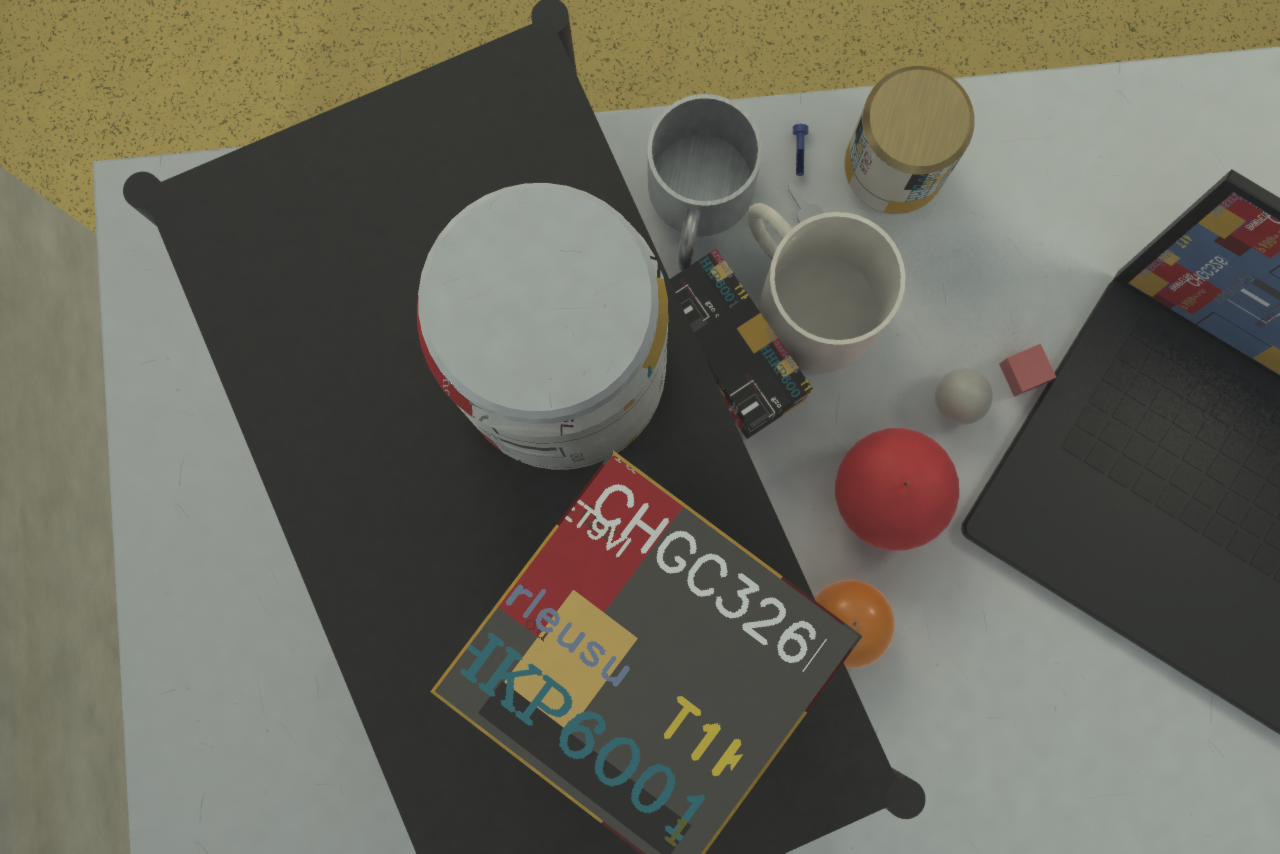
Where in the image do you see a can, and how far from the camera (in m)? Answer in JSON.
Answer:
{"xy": [908, 139], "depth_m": 1.041}

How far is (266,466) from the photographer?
0.58 m

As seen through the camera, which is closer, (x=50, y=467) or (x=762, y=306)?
(x=762, y=306)

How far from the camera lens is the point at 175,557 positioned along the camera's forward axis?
3.678 feet

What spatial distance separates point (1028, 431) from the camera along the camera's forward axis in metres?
1.11

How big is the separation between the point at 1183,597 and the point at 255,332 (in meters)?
0.75

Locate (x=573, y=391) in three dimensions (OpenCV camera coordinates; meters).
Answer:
(-0.019, -0.010, 0.453)

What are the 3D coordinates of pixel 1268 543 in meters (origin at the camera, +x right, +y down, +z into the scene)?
(0.438, 0.081, 1.103)

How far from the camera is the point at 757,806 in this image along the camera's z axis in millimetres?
560

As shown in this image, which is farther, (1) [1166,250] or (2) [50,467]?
(2) [50,467]

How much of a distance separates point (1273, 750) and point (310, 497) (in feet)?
2.60

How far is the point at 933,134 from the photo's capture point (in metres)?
1.04

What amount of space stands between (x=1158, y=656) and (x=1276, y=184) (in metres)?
0.35

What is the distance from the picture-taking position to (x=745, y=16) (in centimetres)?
185.5

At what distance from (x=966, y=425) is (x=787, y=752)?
1.986ft

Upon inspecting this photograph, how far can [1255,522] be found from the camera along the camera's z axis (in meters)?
1.10

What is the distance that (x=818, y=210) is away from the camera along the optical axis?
1145 millimetres

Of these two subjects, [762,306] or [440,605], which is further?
[762,306]
